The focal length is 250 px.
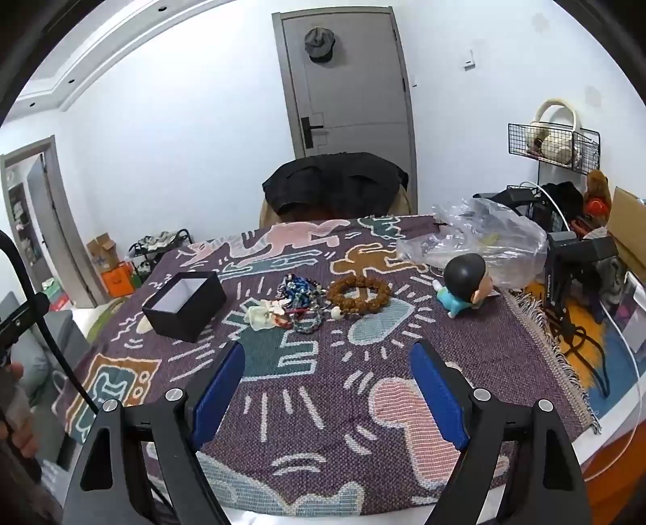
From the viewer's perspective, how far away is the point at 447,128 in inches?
42.24

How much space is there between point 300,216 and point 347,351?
2.063 feet

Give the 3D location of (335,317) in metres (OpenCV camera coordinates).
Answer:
(0.012, 0.055, 0.346)

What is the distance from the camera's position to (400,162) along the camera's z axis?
168.9 centimetres

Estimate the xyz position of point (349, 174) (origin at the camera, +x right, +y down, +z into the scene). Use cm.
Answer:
(7.7, -35.1, 79.1)

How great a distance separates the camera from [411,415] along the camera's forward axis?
210 millimetres

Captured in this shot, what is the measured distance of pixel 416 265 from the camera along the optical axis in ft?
1.442

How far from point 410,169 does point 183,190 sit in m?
1.841

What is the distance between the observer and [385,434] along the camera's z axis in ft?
0.656

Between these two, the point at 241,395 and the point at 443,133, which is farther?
the point at 443,133

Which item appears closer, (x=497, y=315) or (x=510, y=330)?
(x=510, y=330)

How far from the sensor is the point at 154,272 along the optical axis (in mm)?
582

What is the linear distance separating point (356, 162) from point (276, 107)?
1.133 metres

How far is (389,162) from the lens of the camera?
807mm

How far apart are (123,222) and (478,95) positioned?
2871 mm

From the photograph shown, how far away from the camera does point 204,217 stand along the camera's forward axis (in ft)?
6.109

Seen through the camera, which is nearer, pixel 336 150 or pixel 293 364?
pixel 293 364

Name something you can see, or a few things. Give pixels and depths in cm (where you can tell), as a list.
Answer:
- wire rack (553, 145)
- brown bead bracelet (359, 294)
- patterned cloth (323, 404): 24.0 cm
- open black box (185, 305): 32.8 cm
- small doll (464, 289): 27.4 cm
- clear plastic bag (480, 238)
